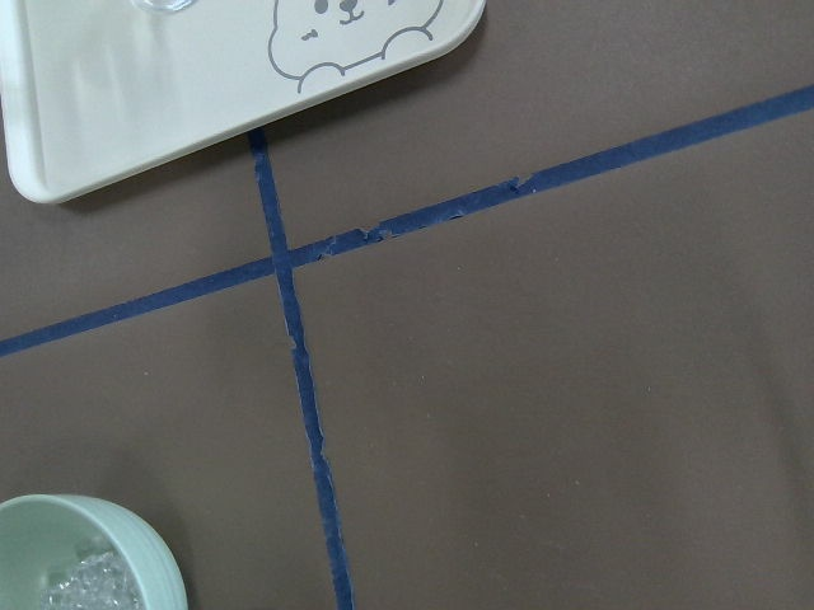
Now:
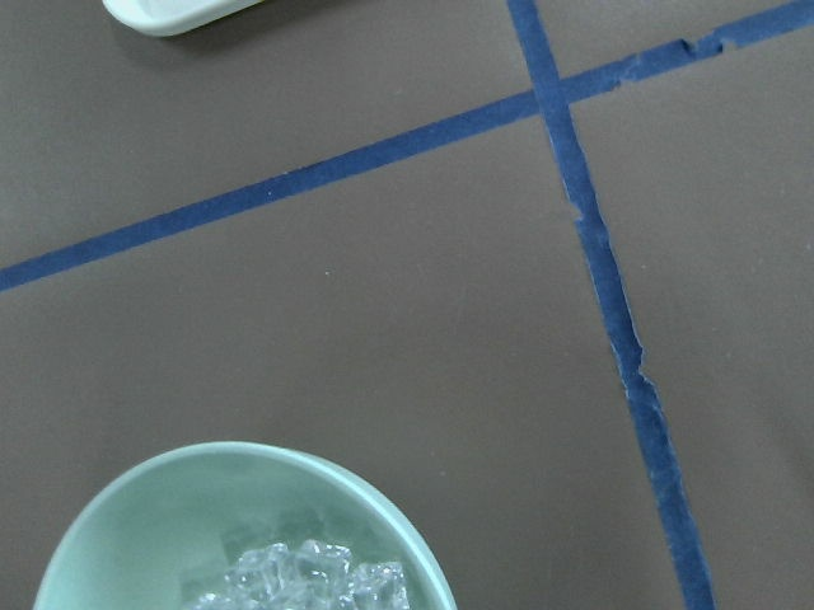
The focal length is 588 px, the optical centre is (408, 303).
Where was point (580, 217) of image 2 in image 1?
[294, 347]
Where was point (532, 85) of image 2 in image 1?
[271, 253]
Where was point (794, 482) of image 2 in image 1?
[403, 531]
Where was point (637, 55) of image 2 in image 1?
[334, 237]
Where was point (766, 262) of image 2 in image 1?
[398, 385]
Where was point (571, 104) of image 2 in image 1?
[293, 268]
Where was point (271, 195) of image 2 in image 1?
[115, 316]
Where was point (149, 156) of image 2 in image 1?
[43, 284]
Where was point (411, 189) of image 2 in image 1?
[197, 320]
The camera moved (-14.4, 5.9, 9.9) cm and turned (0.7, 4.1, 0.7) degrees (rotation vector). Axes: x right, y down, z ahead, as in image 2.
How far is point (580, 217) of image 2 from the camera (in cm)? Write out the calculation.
Match in image 1: (294, 347)
Lens distortion: small
Corrected for the turn = (294, 347) rotated by (-0.7, -4.1, -0.7) degrees = (250, 357)
Disparity in x = 250 - 580 = -330 px
Pixels from centre = 250 - 408 = -158 px
Depth = (focal length * move right - pixels from centre * move ahead) / disparity = (588 * (-14.4) - (-158) * 9.9) / (-330) = (-8467.2 - (-1564.2)) / (-330) = -6903 / (-330) = 20.9 cm
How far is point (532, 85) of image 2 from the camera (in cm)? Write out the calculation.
Match in image 1: (271, 253)
Lens distortion: small
Corrected for the turn = (271, 253) rotated by (-0.7, -4.1, -0.7) degrees = (225, 261)
Disparity in x = 225 - 532 = -307 px
Pixels from centre = 225 - 408 = -183 px
Depth = (focal length * move right - pixels from centre * move ahead) / disparity = (588 * (-14.4) - (-183) * 9.9) / (-307) = (-8467.2 - (-1811.7)) / (-307) = -6655.5 / (-307) = 21.7 cm
